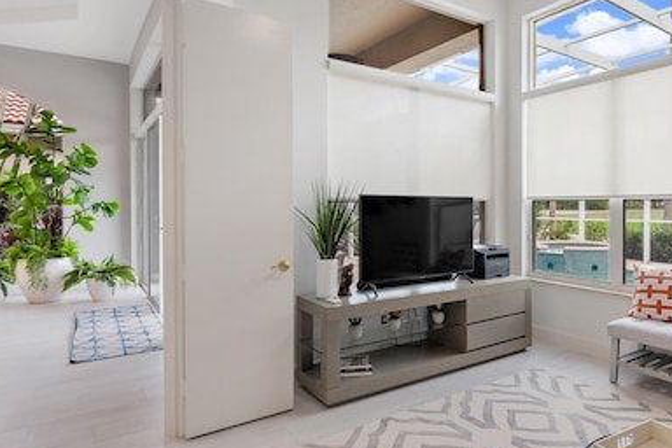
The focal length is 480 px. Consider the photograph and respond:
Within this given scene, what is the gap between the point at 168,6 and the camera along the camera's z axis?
8.55 feet

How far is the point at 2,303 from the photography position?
6243mm

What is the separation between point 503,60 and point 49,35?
201 inches

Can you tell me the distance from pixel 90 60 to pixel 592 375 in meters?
6.95

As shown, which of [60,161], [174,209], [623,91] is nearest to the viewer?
[174,209]

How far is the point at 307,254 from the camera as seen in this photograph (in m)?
3.37

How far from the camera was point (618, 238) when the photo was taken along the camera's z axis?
3427mm

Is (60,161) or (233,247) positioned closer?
(233,247)

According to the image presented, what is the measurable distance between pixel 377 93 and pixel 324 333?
6.03ft

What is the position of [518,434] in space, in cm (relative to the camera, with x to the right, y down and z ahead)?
(95, 109, 239)

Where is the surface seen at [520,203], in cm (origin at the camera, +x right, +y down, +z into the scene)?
(169, -18, 412)

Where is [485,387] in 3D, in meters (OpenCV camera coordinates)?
(0.98, 1.06, 3.03)

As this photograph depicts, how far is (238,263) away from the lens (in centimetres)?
273

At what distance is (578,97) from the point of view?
362cm

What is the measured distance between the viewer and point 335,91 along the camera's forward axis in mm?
3466

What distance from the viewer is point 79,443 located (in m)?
2.69

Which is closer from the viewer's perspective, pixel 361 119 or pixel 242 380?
pixel 242 380

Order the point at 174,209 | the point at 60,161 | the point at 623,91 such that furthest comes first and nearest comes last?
the point at 60,161, the point at 623,91, the point at 174,209

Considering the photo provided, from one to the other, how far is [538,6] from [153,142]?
4442 millimetres

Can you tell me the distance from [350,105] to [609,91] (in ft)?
6.59

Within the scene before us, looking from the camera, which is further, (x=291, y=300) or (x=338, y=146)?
(x=338, y=146)

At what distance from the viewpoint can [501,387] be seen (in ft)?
9.86

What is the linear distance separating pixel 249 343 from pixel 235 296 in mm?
279
